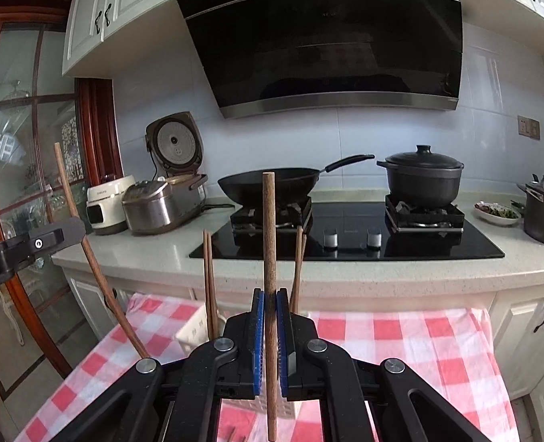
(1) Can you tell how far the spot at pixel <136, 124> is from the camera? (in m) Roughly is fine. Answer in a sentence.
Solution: In camera coordinates, the spot at pixel <136, 124> has a depth of 1.11 m.
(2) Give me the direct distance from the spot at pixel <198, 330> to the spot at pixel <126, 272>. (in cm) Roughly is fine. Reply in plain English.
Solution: Straight-line distance, the spot at pixel <198, 330> to the spot at pixel <126, 272>: 43 cm.
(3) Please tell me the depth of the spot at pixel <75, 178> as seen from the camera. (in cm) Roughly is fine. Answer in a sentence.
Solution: The spot at pixel <75, 178> lies at roughly 107 cm from the camera.
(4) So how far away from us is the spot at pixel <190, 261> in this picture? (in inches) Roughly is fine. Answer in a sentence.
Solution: Measured from the camera, the spot at pixel <190, 261> is 23 in away.
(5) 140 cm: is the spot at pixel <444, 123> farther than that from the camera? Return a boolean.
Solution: False
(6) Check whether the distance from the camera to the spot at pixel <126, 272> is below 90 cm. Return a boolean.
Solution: True
